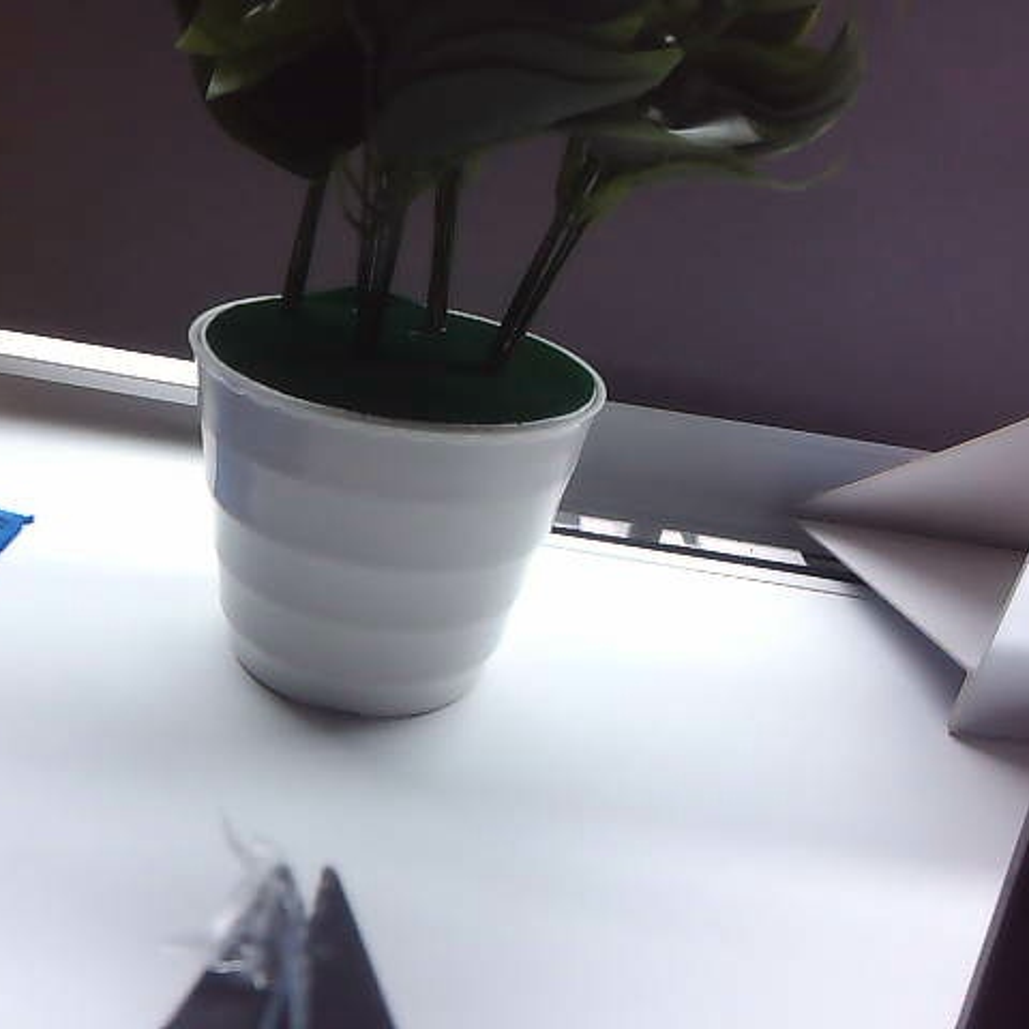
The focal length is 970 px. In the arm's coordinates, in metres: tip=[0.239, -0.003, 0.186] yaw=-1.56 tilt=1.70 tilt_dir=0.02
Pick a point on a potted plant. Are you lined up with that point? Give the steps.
Potted plant: at (391, 513)
Where the gripper would land if lowered straight down: below the picture
Error right in the picture ≈ 0.012 m
Error up in the picture ≈ 0.234 m
Picture right, in the arm's axes = (cos(yaw), sin(yaw)) = (cos(-1.56), sin(-1.56)) = (0.011, -1.000)
Picture up, in the arm's axes = (-sin(yaw), cos(yaw)) = (1.000, 0.011)
Move = error right × picture right + error up × picture up = 0.012 × (0.011, -1.000) + 0.234 × (1.000, 0.011) = (0.234, -0.009) m
New position = tip + move = (0.239, -0.003) + (0.234, -0.009) = (0.473, -0.012) m
Distance to move = √(0.234² + (-0.009)²) = 0.234 m
Lined up (within 0.02 m)? 0.234 ≥ 0.02, so no
